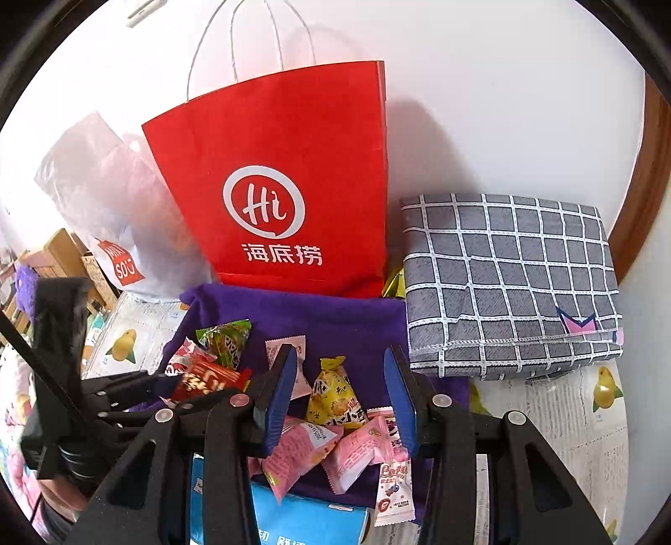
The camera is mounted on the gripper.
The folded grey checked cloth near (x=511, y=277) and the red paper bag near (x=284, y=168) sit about 27.0 centimetres from each other.
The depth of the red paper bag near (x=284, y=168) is 19.6 centimetres.
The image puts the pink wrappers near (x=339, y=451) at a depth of 19.5 centimetres.
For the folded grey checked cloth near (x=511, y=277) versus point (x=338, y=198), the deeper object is the folded grey checked cloth near (x=511, y=277).
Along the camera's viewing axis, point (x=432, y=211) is 30.7 centimetres out.
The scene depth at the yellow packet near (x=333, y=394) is 20.6 centimetres.
